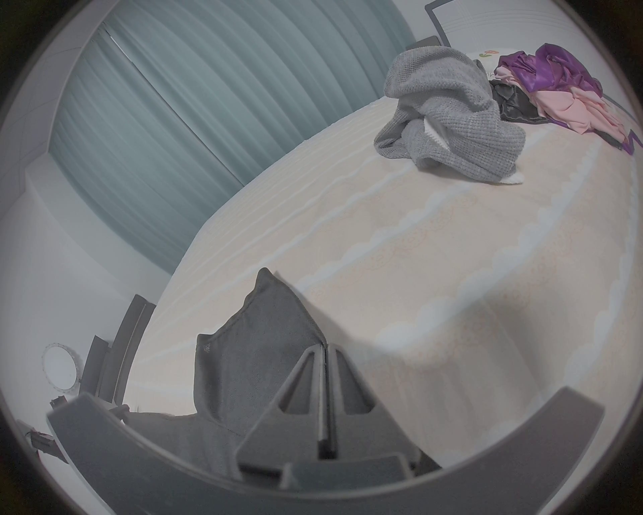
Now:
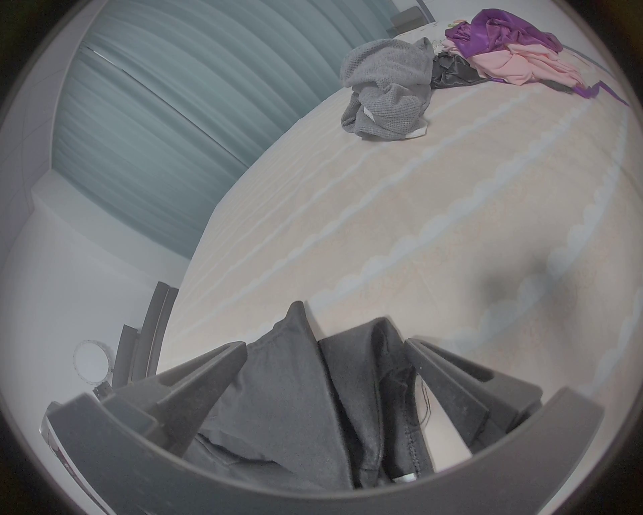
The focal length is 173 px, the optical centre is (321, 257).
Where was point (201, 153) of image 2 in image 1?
[197, 164]
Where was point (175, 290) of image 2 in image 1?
[152, 305]
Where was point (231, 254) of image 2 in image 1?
[207, 307]
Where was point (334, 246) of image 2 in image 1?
[416, 389]
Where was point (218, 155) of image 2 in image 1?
[215, 169]
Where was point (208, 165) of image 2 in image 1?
[202, 178]
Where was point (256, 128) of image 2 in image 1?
[257, 146]
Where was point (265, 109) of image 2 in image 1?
[269, 127]
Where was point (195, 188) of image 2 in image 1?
[186, 201]
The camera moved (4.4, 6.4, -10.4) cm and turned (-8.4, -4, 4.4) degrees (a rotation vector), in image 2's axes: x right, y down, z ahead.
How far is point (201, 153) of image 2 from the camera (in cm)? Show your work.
In image 1: (197, 164)
Lens distortion: too large to triangulate
Depth by eye ~ 116.3 cm
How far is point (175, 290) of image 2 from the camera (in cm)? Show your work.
In image 1: (152, 305)
Lens distortion: too large to triangulate
Depth by eye ~ 178.4 cm
